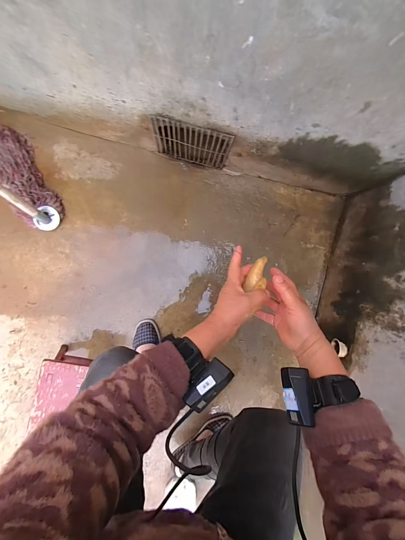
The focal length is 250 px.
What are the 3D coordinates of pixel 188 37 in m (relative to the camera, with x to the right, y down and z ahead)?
(-0.024, -0.389, 0.422)

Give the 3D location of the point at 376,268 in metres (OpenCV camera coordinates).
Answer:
(0.456, -0.003, 0.661)

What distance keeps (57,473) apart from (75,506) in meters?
0.030

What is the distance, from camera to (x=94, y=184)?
84.0cm

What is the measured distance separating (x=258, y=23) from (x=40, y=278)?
33.50 inches

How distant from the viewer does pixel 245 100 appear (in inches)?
21.07

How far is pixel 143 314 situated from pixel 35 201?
479mm

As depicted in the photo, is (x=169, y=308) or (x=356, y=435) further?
(x=169, y=308)

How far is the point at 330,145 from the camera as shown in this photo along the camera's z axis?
61.5cm

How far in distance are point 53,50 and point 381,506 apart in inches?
34.40

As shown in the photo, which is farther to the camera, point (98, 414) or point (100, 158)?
point (100, 158)

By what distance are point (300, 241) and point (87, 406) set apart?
80.1 centimetres

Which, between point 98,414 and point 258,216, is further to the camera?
point 258,216

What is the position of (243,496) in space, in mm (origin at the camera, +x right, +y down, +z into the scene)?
(74, 405, 452)

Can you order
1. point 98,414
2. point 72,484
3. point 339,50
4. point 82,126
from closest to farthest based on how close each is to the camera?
point 72,484 < point 98,414 < point 339,50 < point 82,126

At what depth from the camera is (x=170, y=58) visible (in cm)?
46.9

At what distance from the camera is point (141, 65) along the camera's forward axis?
0.506 m

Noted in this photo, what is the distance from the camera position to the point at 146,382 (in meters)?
0.312

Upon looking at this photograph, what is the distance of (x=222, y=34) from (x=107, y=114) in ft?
1.397

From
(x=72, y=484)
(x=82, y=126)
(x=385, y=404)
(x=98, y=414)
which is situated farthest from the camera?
(x=82, y=126)

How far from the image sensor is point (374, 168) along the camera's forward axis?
0.676 m

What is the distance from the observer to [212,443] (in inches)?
25.08

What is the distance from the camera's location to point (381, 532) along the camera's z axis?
0.236 metres
